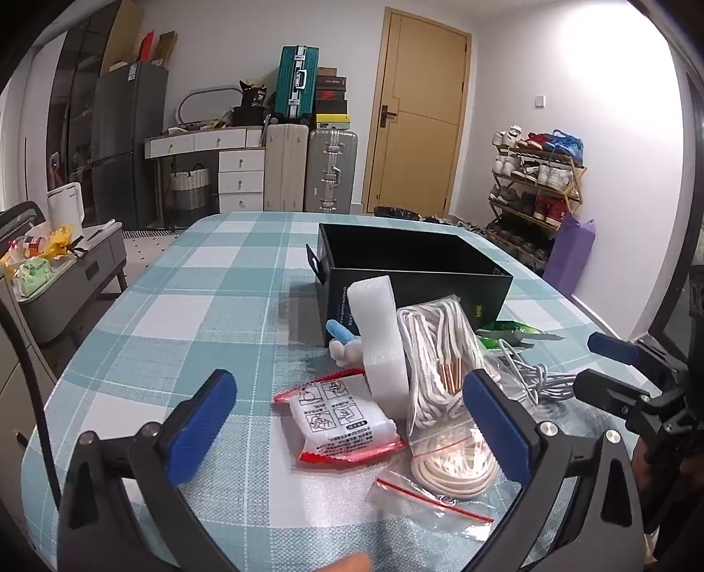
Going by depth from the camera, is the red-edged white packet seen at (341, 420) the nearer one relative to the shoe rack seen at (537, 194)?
Yes.
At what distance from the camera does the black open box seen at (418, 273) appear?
Roughly 8.1 in.
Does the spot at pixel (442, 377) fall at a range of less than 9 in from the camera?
Yes.
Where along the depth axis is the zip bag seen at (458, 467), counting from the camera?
Roughly 4.8 in.
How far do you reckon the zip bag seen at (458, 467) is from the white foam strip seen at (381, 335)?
Roughly 3.6 in.
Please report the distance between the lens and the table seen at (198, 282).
Roughly 11.5 in.
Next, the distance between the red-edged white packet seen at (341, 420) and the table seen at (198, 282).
Roughly 9.9 in.
